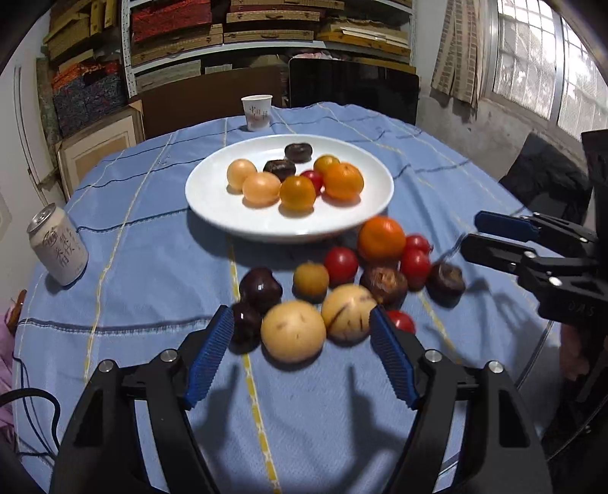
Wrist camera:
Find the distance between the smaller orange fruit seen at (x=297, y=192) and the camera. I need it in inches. The smaller orange fruit seen at (x=297, y=192) sits about 9.4 inches away.
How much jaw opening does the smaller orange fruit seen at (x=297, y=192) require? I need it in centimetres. Looks like 3.9 centimetres.
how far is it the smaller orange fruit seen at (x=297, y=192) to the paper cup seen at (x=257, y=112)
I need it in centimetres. About 35.1 centimetres, straight-line.
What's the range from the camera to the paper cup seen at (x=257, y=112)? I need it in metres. The camera is 0.461 metres from the paper cup seen at (x=257, y=112).
